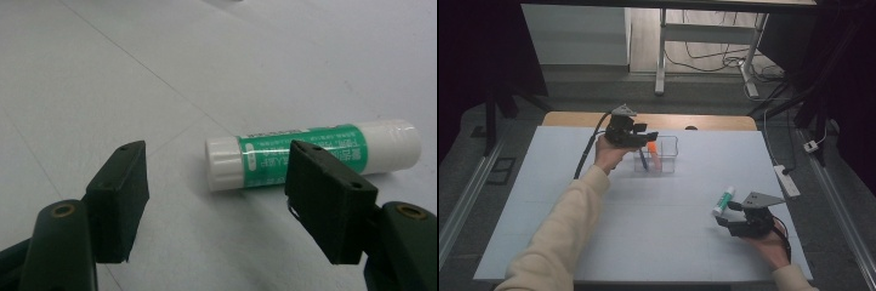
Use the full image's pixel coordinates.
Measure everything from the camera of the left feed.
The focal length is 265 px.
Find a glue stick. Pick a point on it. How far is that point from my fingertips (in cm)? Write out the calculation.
Where the fingertips would meet: at (214, 160), depth ≈ 11.2 cm
Glue stick: at (273, 158), depth ≈ 11.8 cm
Forward = object depth - fingertip depth = 11.8 - 11.2 = 0.6 cm
Right of the fingertips ≈ 2.7 cm
Down from the fingertips ≈ -0.1 cm
Straight-line distance = √(forward² + right² + down²) = √(0.6² + 2.7² + (-0.1)²) = 2.8 cm
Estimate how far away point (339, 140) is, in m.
0.119
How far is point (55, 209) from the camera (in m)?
0.067
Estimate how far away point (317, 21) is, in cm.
21.7
